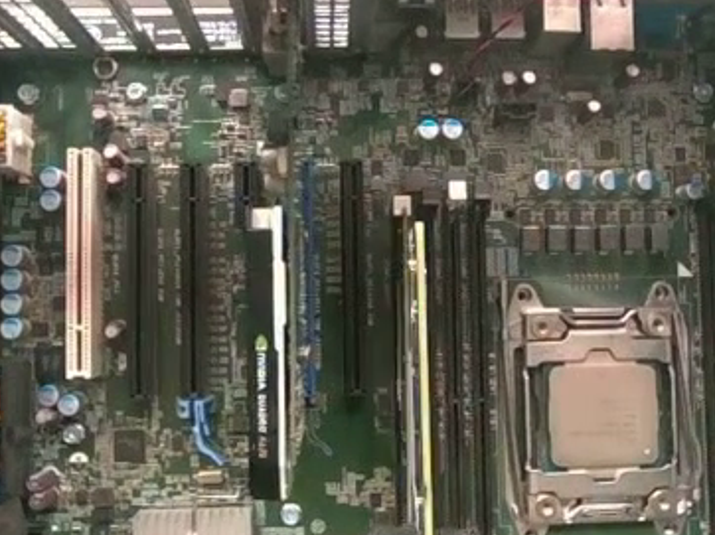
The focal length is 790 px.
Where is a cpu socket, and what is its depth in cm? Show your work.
Position in the image: (597, 425)
Edge pixels: (593, 309), (603, 522)
Span in pixels = √((603 - 593)² + (522 - 309)²) = 213 px
True span ≈ 8.3 cm
Distance from the camera = focal length · true span / span in pixels = 790 · 8.3 / 213 = 30.8 cm
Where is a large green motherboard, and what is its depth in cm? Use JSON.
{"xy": [530, 143], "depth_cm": 31.5}
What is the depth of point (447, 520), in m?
0.30
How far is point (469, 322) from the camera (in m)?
0.31
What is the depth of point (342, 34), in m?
0.29
